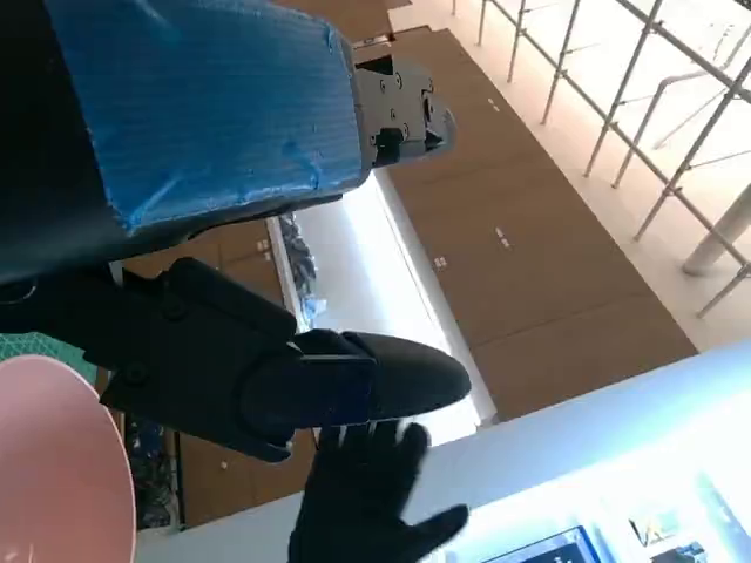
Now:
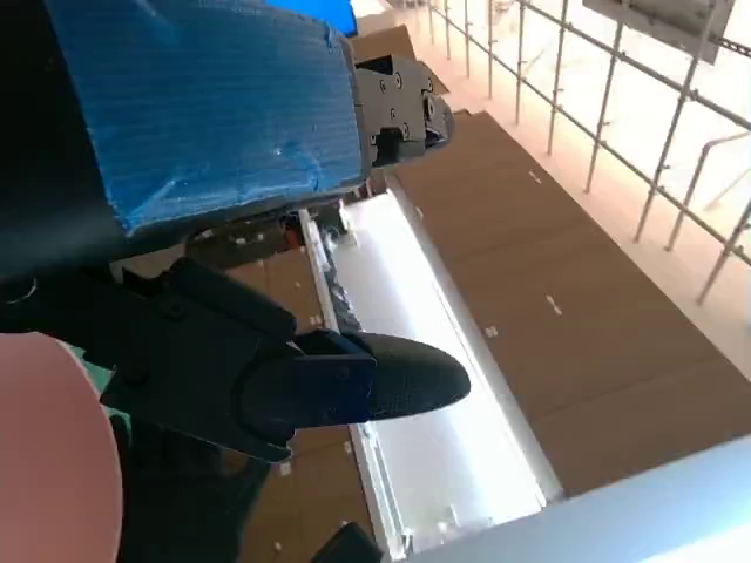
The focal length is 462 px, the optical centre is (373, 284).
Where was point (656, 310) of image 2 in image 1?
[597, 246]
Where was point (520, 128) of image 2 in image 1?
[482, 50]
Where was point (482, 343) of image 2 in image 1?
[430, 271]
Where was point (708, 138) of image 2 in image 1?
[665, 75]
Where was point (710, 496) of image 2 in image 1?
[627, 419]
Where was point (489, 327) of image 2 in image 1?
[439, 258]
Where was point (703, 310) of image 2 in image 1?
[639, 247]
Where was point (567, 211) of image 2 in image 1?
[522, 143]
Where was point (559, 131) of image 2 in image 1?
[521, 57]
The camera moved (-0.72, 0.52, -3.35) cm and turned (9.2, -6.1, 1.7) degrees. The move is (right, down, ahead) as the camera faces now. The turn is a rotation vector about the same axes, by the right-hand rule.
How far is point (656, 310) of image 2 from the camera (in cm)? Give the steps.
In image 1: (597, 246)
Lens distortion: small
With the camera's turn undone = (597, 246) rotated by (-9.2, 6.1, -1.7) degrees = (661, 313)
Disparity in x = 661 - 656 = 5 px, too small to triangulate
Estimated depth ≈ 188.0 cm
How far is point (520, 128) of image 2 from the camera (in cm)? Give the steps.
In image 1: (482, 50)
Lens distortion: small
With the camera's turn undone = (482, 50) rotated by (-9.2, 6.1, -1.7) degrees = (521, 128)
Disparity in x = 521 - 520 = 1 px, too small to triangulate
Estimated depth ≈ 325.3 cm
